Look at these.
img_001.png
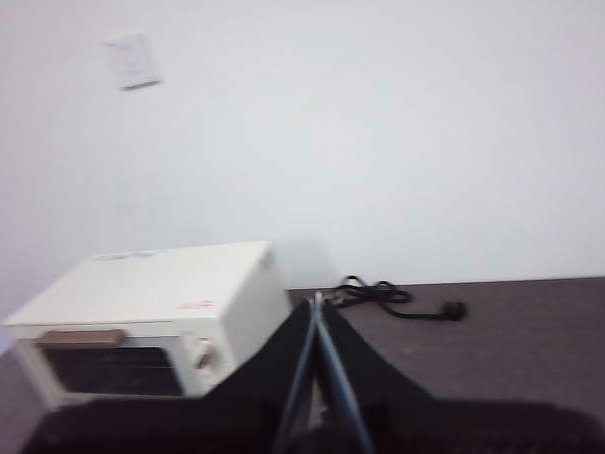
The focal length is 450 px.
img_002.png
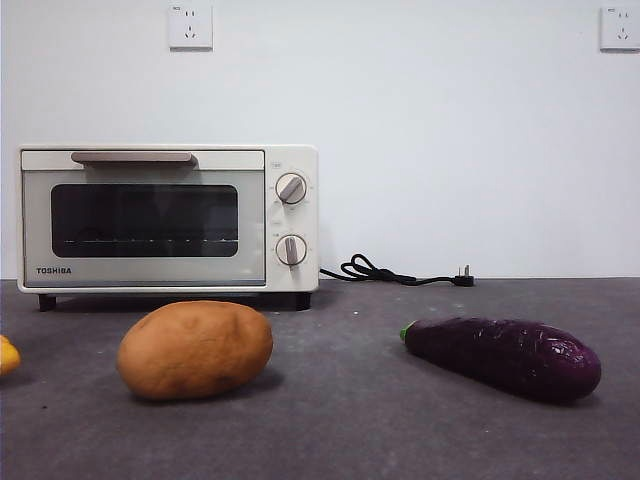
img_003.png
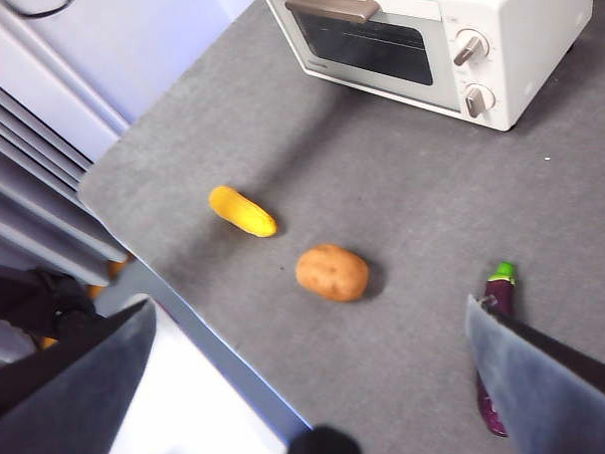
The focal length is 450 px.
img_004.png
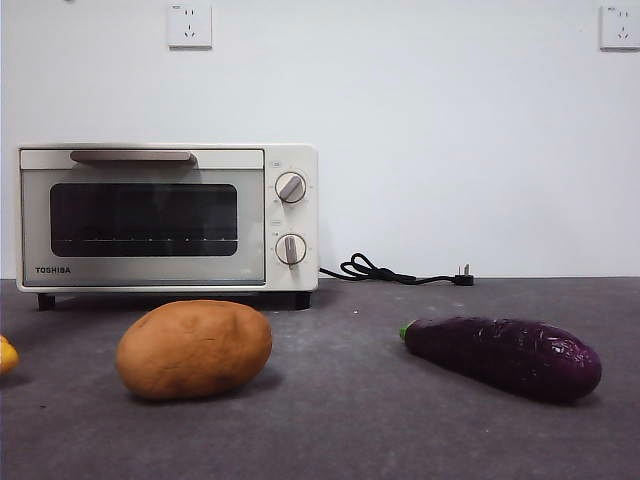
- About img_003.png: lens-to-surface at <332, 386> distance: 0.497 m
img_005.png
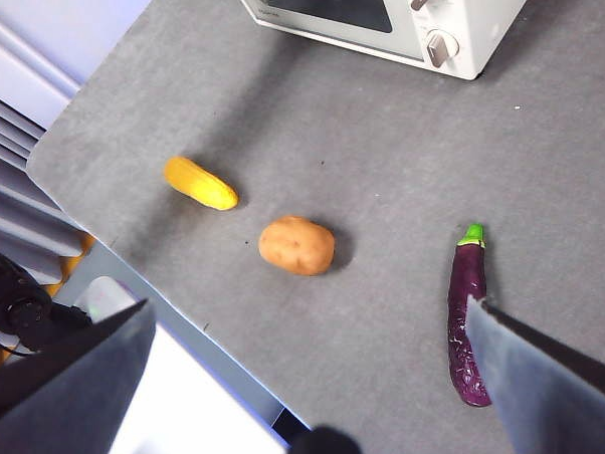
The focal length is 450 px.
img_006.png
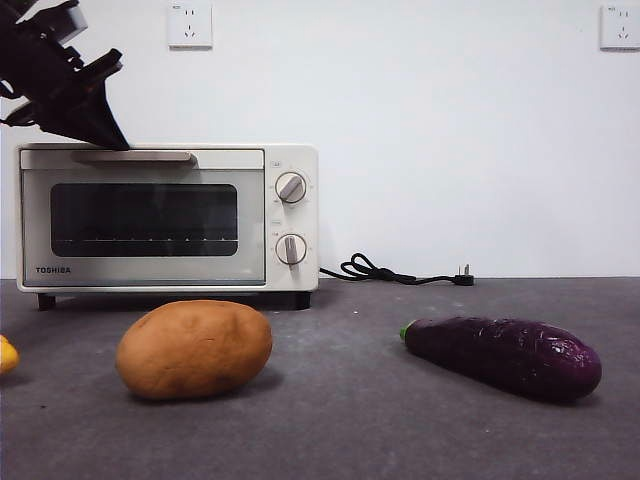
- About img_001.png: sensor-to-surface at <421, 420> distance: 0.055 m
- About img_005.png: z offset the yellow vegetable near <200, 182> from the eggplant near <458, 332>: 0.199 m
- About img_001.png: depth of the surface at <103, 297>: 0.668 m
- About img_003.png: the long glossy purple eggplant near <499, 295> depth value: 0.444 m
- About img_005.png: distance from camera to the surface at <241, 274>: 0.557 m
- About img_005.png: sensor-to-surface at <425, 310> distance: 0.452 m
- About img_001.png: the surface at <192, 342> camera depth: 0.581 m
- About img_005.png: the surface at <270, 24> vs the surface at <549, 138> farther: the surface at <270, 24>
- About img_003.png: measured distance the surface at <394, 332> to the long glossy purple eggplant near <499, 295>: 0.119 m
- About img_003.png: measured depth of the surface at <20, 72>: 1.268 m
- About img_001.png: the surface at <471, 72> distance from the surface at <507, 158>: 0.153 m
